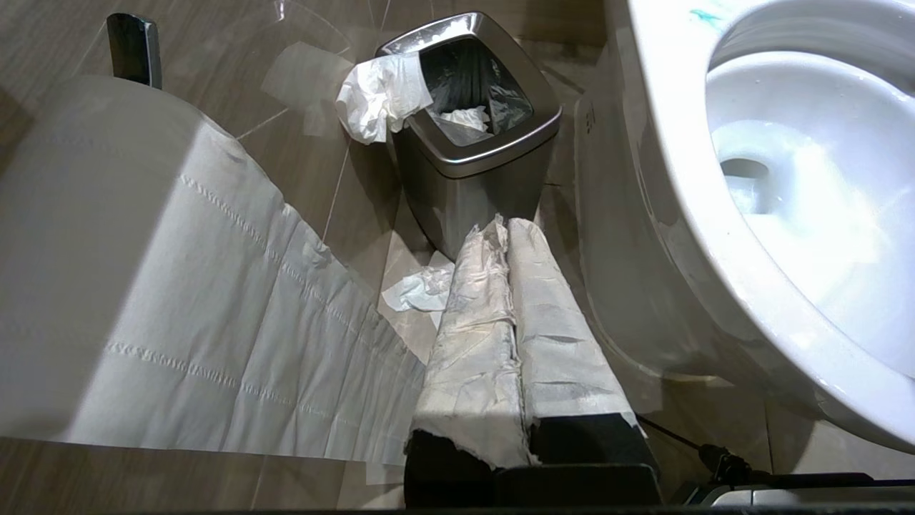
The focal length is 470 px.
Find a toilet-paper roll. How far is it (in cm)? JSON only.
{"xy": [198, 338], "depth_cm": 14.8}
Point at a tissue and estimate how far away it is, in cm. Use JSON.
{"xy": [382, 95], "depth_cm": 53.6}
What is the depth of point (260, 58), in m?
0.34
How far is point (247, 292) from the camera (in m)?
0.17
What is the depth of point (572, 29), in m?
1.02
